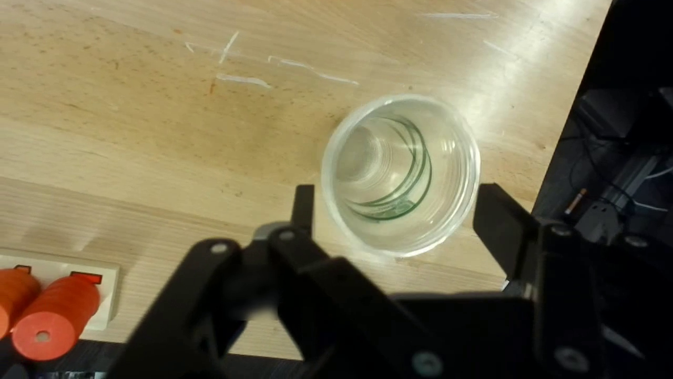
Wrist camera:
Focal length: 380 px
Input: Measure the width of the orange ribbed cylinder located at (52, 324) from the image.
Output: 38 mm
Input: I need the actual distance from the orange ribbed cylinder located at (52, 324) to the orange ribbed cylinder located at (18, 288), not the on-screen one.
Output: 48 mm
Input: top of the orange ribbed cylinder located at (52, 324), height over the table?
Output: 64 mm
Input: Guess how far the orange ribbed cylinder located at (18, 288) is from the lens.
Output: 271 mm
